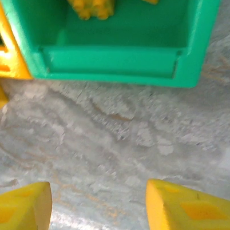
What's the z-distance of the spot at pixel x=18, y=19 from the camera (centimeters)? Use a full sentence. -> The distance between the lens and the spot at pixel x=18, y=19 is 13.2 cm.
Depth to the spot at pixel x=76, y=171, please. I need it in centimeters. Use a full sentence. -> The z-distance from the camera to the spot at pixel x=76, y=171 is 19.5 cm.
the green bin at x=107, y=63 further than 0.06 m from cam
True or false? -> true
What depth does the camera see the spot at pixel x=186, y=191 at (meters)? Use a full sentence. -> The spot at pixel x=186, y=191 appears at a camera distance of 0.081 m.
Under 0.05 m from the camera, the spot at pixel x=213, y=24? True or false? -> false
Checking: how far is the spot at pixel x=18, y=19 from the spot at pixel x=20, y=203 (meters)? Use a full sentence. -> The distance from the spot at pixel x=18, y=19 to the spot at pixel x=20, y=203 is 0.112 m.
